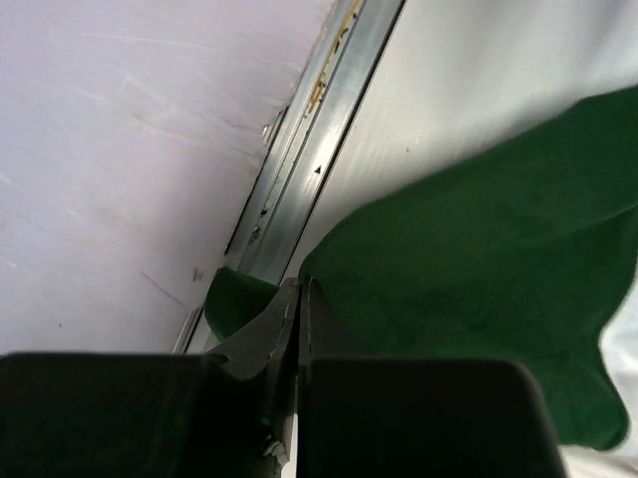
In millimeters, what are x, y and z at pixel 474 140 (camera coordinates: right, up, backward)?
(91, 61, -227)

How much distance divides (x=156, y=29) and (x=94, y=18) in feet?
0.136

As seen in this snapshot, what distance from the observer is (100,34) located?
24.2 cm

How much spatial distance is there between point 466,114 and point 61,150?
254 millimetres

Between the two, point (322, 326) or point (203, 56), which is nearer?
point (322, 326)

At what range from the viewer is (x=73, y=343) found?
0.257m

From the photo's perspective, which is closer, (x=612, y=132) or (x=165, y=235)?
(x=612, y=132)

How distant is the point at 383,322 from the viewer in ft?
0.734

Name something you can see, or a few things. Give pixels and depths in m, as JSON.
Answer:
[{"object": "green cloth", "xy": [478, 259], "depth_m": 0.217}, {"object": "rail", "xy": [334, 110], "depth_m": 0.235}]

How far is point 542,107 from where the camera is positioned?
22.2 cm

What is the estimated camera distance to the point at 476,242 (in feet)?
0.708

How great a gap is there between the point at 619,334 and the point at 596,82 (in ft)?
0.479

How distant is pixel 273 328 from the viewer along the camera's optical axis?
0.094 metres

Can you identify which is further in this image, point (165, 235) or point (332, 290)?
point (165, 235)

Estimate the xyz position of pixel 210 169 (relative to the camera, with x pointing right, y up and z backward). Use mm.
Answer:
(-67, 46, -239)

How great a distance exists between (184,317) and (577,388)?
233mm

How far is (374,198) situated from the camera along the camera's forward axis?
235 mm

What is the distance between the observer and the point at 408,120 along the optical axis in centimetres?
23.0
